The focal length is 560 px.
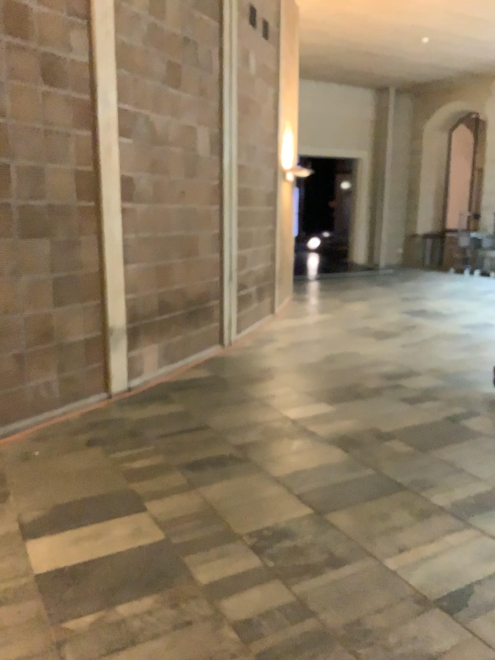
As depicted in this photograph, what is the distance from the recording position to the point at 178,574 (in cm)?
237

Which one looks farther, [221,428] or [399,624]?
[221,428]

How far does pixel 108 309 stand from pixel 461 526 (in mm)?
3007

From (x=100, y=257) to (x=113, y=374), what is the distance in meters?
0.96

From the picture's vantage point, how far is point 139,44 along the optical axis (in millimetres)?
4480

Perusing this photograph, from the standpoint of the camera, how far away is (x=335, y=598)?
2227mm

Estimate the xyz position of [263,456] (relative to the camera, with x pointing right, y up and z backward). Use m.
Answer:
(0.09, -0.82, -3.54)

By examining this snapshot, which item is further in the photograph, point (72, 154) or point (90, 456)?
point (72, 154)

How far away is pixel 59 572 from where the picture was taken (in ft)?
7.82

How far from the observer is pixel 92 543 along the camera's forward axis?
258 centimetres

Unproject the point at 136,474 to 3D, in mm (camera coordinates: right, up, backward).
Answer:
(-656, -857, -3266)

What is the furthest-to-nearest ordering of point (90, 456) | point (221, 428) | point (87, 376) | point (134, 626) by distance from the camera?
point (87, 376) > point (221, 428) > point (90, 456) > point (134, 626)

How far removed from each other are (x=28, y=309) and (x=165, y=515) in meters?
1.84

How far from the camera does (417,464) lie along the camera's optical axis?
343cm

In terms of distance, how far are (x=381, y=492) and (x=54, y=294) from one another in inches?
102

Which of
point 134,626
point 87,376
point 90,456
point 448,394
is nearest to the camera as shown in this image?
point 134,626

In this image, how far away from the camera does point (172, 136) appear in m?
4.92

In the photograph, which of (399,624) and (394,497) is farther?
(394,497)

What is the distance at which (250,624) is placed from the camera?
2082mm

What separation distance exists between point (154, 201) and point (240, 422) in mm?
2079

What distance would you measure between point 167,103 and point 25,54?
1425mm

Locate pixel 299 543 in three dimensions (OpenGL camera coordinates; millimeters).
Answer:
(235, -1005, -2594)

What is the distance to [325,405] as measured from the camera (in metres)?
4.47
